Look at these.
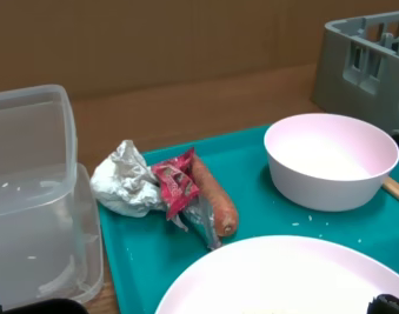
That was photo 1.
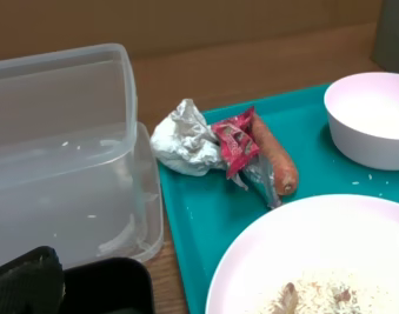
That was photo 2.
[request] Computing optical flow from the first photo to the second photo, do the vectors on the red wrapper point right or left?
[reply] right
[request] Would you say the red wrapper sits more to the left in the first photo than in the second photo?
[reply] yes
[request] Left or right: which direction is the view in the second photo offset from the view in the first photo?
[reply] left
